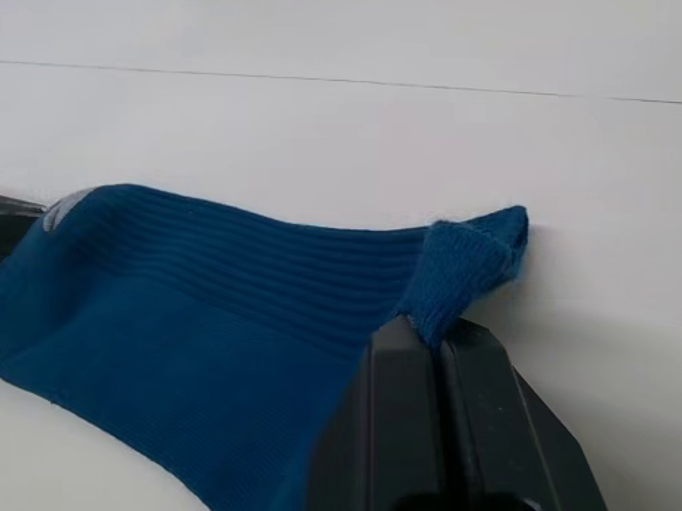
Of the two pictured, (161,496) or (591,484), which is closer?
(591,484)

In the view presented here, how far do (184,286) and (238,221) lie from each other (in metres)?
0.026

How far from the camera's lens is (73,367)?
0.162 meters

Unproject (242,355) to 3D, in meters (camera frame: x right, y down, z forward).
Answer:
(-0.025, 0.026, 0.141)

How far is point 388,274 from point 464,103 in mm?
93

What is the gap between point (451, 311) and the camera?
8.6cm

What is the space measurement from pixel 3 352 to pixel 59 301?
22mm

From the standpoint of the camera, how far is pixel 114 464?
14.0cm

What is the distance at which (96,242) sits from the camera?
19.1 cm

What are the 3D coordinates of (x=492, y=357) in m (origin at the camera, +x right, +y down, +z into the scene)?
(0.021, 0.014, 0.073)

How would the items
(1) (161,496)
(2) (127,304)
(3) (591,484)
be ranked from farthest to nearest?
(2) (127,304), (1) (161,496), (3) (591,484)

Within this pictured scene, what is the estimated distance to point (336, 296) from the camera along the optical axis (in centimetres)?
14.0

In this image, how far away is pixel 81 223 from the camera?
19.3 centimetres

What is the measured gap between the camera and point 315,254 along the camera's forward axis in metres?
0.151

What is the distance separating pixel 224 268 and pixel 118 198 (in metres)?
0.059

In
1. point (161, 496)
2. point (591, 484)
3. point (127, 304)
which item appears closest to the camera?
point (591, 484)

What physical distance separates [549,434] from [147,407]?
11.0 cm

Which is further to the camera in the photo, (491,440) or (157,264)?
(157,264)

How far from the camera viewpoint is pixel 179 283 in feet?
0.558

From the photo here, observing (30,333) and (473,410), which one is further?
(30,333)

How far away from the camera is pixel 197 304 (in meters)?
0.162

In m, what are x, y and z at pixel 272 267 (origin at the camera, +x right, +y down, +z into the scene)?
(-0.019, 0.003, 0.156)
